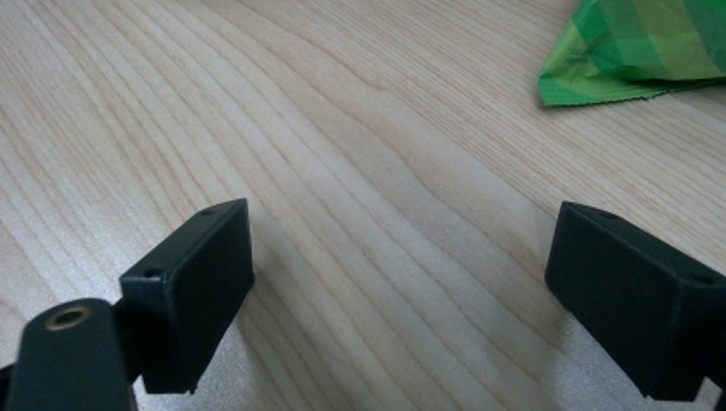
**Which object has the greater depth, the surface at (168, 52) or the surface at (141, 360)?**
The surface at (168, 52)

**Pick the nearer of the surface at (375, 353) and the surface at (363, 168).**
The surface at (375, 353)

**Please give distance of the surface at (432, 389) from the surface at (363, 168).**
6.5cm

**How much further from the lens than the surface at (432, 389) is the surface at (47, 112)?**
4.0cm

